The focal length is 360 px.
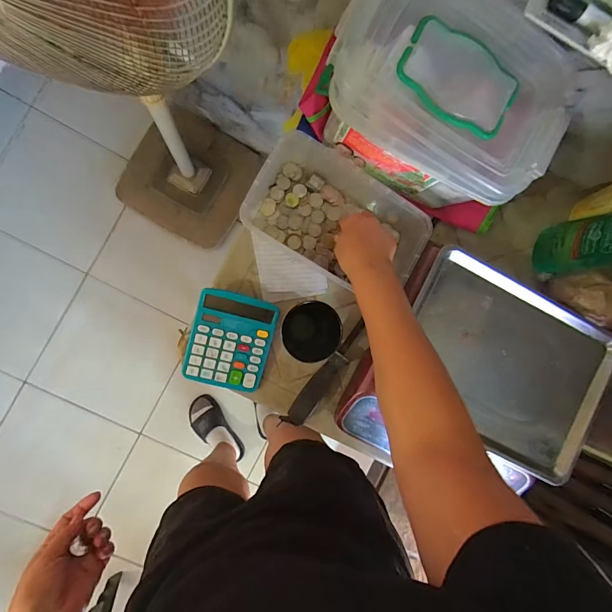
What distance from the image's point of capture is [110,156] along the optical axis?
1.342 meters

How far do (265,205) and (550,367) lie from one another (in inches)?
19.12

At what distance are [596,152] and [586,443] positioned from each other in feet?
1.499

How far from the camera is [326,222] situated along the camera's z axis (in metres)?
0.578

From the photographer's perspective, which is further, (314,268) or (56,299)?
(56,299)

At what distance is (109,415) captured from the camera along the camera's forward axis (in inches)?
46.59

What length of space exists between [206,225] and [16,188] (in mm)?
650

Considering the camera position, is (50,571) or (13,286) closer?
(50,571)

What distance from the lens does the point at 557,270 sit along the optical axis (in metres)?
0.583

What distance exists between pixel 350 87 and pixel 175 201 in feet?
2.834

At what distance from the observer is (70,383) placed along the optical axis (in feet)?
3.840

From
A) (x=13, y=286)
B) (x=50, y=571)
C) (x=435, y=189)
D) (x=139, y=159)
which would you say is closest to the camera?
(x=50, y=571)

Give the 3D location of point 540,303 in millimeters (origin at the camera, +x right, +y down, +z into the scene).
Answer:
(337, -4, 515)

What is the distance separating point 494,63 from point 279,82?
50.7 centimetres

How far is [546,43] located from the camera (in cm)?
44.0

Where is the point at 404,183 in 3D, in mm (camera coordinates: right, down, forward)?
(145, -179, 525)

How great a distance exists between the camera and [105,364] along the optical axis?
1.181m

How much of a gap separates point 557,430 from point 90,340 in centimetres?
125.7

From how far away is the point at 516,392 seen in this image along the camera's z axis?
0.526 meters

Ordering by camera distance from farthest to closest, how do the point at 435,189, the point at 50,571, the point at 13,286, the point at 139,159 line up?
the point at 13,286, the point at 139,159, the point at 435,189, the point at 50,571

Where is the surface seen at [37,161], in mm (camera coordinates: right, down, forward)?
(-905, -486, 1206)

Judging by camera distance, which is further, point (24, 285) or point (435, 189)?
point (24, 285)

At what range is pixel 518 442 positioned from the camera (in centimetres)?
52.0
